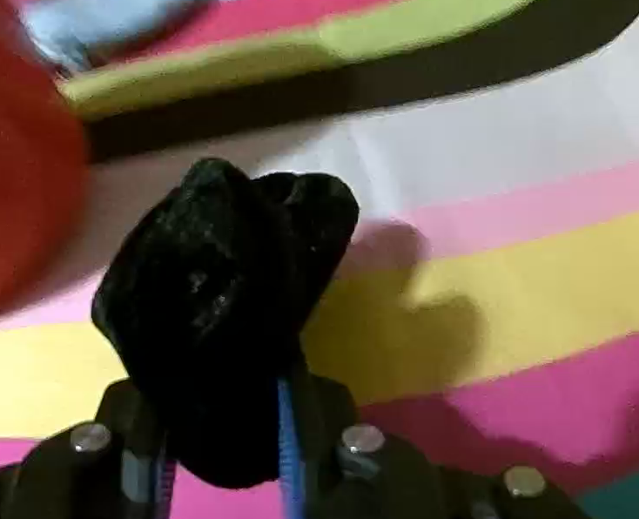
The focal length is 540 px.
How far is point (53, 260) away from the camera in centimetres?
19.4

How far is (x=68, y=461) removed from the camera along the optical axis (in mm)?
70

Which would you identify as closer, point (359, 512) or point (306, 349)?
point (359, 512)

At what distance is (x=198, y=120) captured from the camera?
24.0 centimetres

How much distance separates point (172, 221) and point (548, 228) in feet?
0.466

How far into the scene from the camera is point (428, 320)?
0.169 metres

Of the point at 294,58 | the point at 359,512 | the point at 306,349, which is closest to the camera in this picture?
the point at 359,512

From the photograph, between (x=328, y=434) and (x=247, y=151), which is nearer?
(x=328, y=434)

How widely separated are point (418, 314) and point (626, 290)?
7.6 cm

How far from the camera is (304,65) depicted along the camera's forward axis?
0.258 m

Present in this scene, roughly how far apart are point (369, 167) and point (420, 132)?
0.097ft

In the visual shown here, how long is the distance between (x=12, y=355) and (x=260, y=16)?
235 millimetres

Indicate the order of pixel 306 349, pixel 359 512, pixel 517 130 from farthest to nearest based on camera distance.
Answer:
pixel 517 130 → pixel 306 349 → pixel 359 512

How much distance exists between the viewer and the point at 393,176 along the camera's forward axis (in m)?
0.207

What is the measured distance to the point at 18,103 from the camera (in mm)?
169

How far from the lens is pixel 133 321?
0.297 feet

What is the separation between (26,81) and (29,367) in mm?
108

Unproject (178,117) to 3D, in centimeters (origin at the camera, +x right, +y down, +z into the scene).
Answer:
(-6.7, -6.8, 24.4)

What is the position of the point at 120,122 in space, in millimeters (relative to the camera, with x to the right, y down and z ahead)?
(-98, -68, 247)

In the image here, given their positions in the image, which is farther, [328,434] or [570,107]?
[570,107]

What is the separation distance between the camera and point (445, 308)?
0.559 feet

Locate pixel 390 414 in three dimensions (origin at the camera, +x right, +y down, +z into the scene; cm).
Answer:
(2.1, 4.5, 15.1)

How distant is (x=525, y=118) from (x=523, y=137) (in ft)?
0.038
